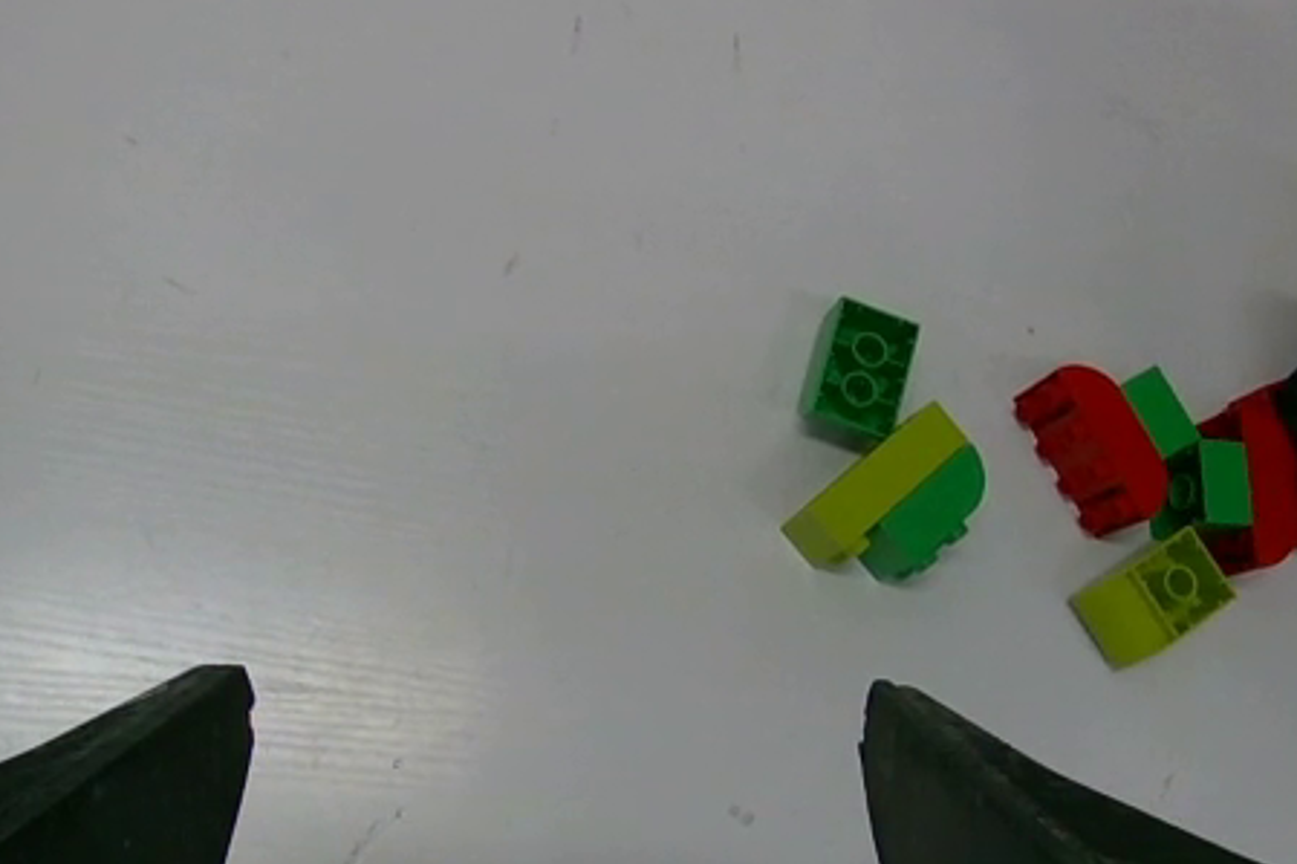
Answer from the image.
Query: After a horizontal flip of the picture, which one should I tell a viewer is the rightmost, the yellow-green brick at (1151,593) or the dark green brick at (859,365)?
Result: The dark green brick.
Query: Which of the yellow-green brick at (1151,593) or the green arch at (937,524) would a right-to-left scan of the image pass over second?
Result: The green arch.
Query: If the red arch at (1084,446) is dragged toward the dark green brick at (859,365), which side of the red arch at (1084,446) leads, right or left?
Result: Left.
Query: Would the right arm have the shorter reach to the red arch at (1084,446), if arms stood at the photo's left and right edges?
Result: Yes.
